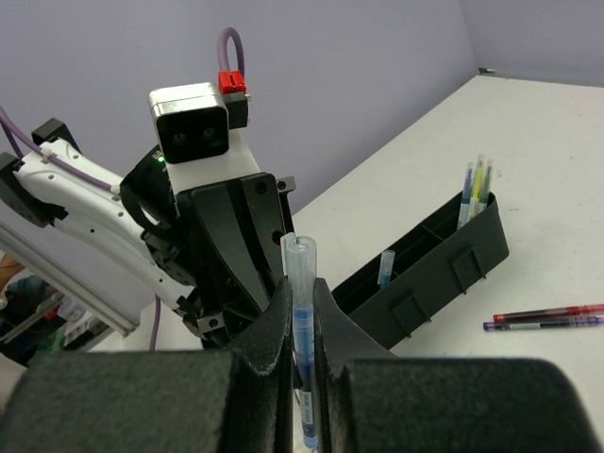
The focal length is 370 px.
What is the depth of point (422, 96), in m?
0.883
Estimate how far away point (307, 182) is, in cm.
86.8
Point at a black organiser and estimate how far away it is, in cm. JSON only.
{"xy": [441, 260], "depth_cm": 44.0}
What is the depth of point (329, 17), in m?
0.733
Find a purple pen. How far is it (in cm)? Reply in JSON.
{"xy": [583, 321], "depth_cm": 38.5}
